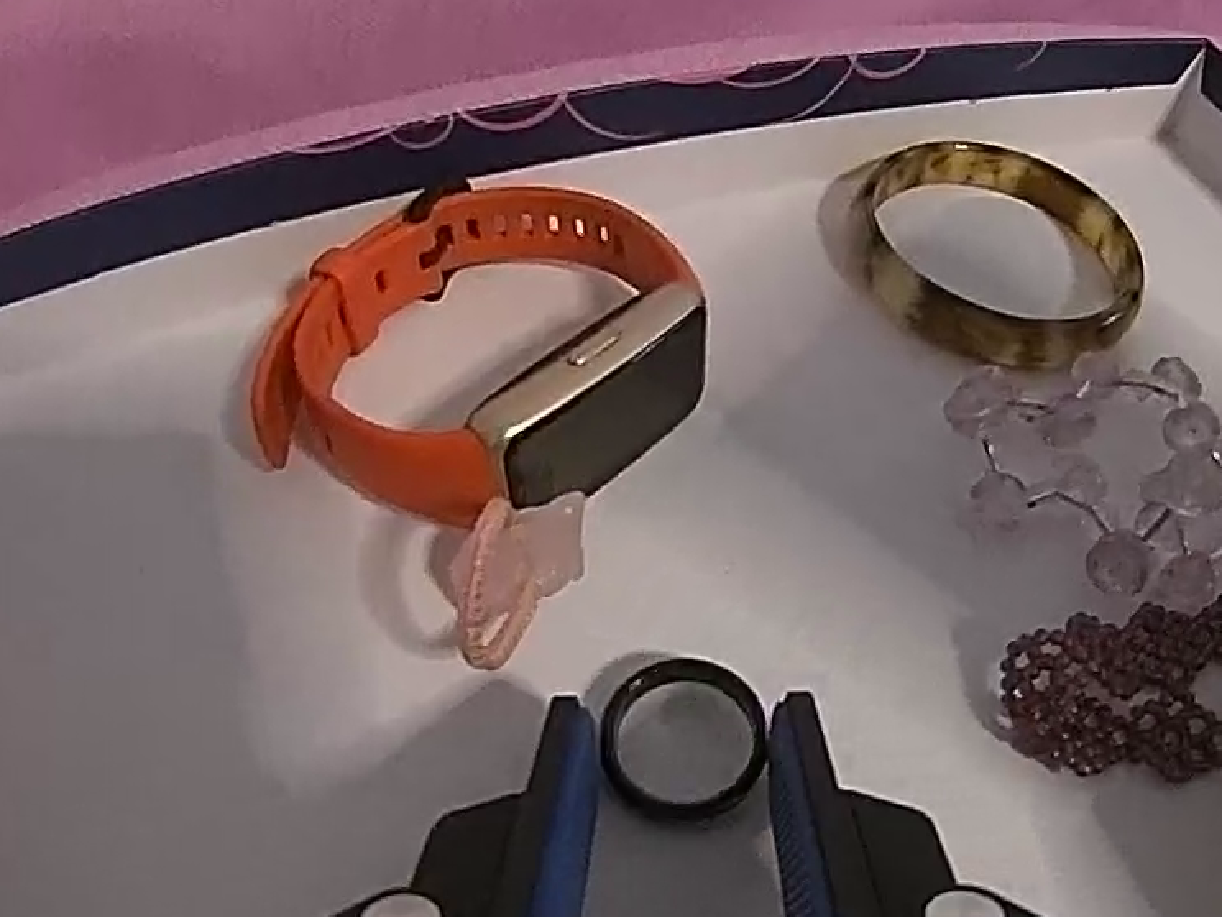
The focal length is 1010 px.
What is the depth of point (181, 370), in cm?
16.6
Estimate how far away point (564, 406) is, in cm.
13.7
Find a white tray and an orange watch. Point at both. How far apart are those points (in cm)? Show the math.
White tray: at (163, 697), depth ≈ 13.0 cm
Orange watch: at (547, 437), depth ≈ 13.8 cm
Offset across the image ≈ 6.8 cm
Depth offset = 13.8 − 13.0 = 0.8 cm
Total distance = √(offset across the image² + depth offset²) = √(6.8² + 0.8²) = 6.8 cm
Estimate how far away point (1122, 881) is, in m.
0.123
